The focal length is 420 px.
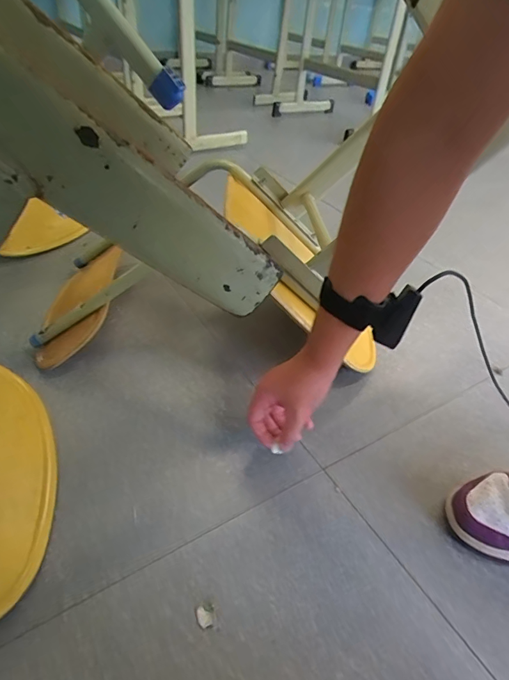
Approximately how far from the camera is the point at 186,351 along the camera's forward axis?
0.742m

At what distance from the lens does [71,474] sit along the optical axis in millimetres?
536

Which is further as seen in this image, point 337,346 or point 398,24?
point 398,24

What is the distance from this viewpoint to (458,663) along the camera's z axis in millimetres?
409

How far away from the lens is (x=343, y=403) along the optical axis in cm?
67.4

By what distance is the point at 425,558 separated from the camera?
486 millimetres

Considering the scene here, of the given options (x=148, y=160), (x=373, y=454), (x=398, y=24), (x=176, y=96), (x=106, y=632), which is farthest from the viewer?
(x=398, y=24)

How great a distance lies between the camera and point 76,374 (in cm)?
67.1

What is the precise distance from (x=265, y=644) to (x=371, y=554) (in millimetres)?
153

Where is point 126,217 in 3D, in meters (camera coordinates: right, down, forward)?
(-0.065, -0.062, 0.213)

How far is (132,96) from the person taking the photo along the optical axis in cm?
40.0

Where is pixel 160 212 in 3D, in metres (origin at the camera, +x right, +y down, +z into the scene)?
(-0.049, -0.066, 0.220)

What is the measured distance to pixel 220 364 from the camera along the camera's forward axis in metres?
0.714

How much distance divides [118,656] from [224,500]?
0.598 ft

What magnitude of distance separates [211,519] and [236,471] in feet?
0.243

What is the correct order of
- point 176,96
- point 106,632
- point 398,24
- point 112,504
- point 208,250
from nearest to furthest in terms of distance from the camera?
point 208,250 → point 106,632 → point 112,504 → point 176,96 → point 398,24

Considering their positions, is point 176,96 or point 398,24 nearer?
point 176,96

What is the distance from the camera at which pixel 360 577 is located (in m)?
0.464

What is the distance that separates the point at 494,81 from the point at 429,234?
5.30 inches

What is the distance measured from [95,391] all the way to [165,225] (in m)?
0.490

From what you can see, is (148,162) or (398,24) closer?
(148,162)

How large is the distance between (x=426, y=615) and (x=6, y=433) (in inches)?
20.91

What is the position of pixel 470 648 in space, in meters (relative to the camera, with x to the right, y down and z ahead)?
(0.215, 0.307, 0.420)
